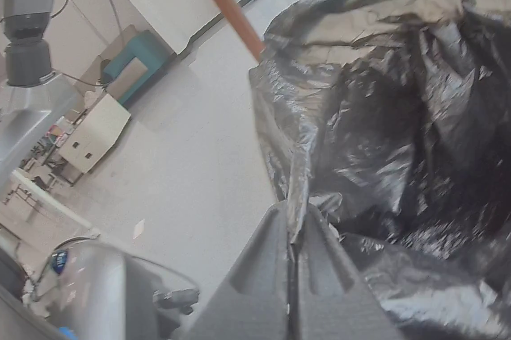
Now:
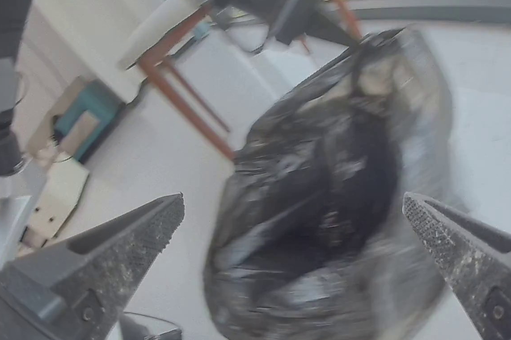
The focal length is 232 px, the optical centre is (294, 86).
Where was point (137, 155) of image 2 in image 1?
[180, 102]
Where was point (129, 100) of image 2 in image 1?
[178, 52]
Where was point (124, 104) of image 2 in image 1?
[173, 55]
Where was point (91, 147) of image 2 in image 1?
[137, 92]
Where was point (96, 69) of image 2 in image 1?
[148, 19]
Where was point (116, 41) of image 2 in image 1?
out of view
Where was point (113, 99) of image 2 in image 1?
[163, 49]
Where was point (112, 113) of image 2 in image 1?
[161, 62]
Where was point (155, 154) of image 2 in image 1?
[199, 102]
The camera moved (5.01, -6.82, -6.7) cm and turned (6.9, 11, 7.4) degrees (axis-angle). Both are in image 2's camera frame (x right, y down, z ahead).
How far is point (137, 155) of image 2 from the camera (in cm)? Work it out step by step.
Match in image 1: (180, 102)
Lens distortion: too large to triangulate
Depth ≈ 129.4 cm
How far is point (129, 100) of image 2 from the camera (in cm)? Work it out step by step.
Match in image 1: (178, 52)
Lens distortion: too large to triangulate
Depth ≈ 247.6 cm
